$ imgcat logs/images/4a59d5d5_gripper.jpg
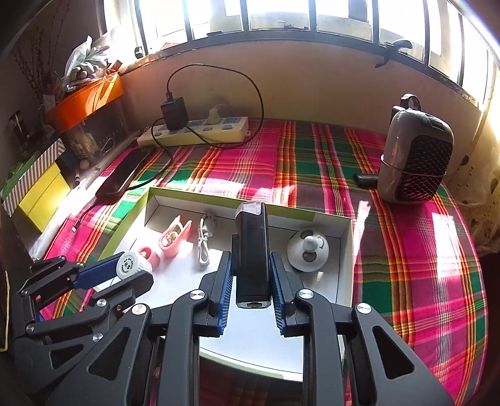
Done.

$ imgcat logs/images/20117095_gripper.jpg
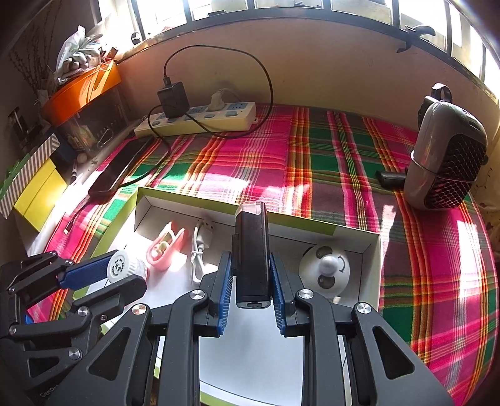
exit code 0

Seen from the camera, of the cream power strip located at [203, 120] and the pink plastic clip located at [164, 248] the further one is the cream power strip.
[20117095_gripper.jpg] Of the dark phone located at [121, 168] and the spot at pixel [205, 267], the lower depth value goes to the spot at pixel [205, 267].
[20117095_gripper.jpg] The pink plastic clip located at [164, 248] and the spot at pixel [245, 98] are 355 mm apart.
